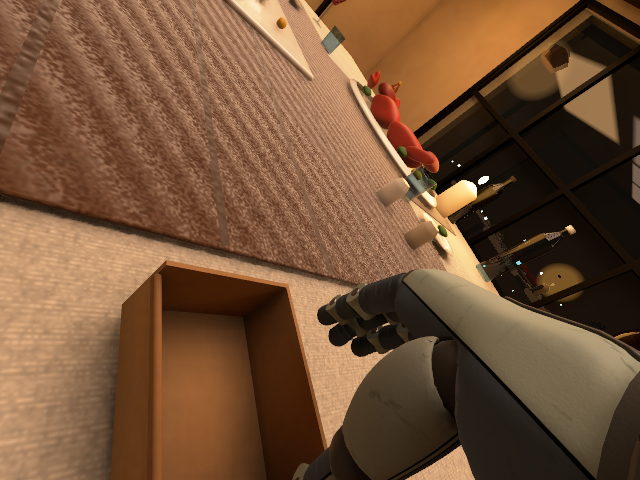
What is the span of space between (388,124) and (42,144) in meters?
1.422

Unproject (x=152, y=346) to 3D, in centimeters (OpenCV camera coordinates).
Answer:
(-7.8, 5.0, 14.5)

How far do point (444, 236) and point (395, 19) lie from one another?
421.8 centimetres

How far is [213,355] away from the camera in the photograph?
8.34 inches

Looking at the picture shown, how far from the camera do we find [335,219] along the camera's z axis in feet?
1.677

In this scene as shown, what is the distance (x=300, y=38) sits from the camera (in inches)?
47.76

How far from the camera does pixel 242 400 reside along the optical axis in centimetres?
21.0

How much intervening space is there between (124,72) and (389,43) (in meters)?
4.893

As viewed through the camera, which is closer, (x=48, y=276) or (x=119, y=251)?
(x=48, y=276)

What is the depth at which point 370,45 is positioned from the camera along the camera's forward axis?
167.85 inches

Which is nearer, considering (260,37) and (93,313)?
(93,313)

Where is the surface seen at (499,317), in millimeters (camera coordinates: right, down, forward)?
(41, 18, 70)

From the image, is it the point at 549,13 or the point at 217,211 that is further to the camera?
the point at 549,13

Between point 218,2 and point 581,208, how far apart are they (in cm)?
298.1

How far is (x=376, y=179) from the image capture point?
0.883 m

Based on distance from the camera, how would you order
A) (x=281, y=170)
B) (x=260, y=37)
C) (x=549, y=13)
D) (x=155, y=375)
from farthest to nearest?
(x=549, y=13), (x=260, y=37), (x=281, y=170), (x=155, y=375)

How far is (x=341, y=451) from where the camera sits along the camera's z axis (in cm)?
8.5

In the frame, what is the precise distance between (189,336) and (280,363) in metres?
0.063

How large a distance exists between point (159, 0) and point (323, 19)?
4.137 m

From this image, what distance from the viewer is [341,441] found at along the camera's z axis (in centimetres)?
8.7

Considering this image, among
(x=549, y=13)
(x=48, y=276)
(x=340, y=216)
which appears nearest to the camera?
(x=48, y=276)

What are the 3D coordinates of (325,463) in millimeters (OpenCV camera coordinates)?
(2, 66, 92)

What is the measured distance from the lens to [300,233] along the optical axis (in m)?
0.402
